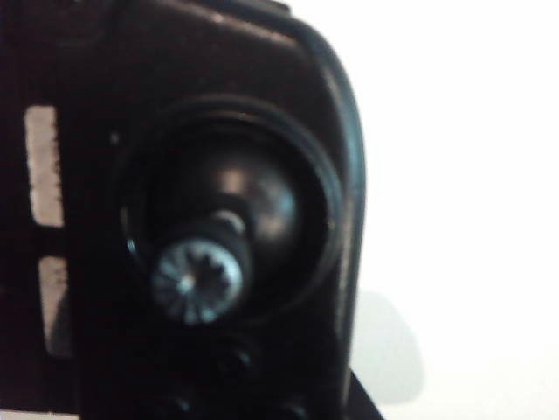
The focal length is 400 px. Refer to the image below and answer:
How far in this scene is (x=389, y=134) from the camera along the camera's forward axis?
89mm

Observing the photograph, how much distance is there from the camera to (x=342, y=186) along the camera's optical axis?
0.211 ft

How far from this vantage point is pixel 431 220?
95mm

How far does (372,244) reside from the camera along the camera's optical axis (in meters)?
0.098

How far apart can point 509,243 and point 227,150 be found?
0.246 feet

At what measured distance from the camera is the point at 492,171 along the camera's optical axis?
3.64 inches

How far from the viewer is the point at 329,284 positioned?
7.0 centimetres

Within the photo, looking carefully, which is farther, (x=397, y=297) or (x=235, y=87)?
(x=397, y=297)

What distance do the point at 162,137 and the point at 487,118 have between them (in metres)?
0.070

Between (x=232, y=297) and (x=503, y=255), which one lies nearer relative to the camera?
(x=232, y=297)

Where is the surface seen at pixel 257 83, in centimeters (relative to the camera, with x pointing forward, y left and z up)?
(6.3, 0.4, 2.0)

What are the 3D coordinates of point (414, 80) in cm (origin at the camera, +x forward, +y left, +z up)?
(8.5, -2.8, 2.7)

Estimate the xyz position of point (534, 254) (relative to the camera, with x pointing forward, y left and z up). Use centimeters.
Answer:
(9.9, -6.2, -1.1)

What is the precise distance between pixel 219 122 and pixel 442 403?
10.0 cm

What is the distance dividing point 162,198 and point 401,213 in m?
0.055

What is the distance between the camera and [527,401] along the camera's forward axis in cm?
11.3

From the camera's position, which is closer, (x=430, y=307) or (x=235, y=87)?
(x=235, y=87)

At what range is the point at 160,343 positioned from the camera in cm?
7.0

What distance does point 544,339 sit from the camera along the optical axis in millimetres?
107

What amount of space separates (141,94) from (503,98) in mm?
75
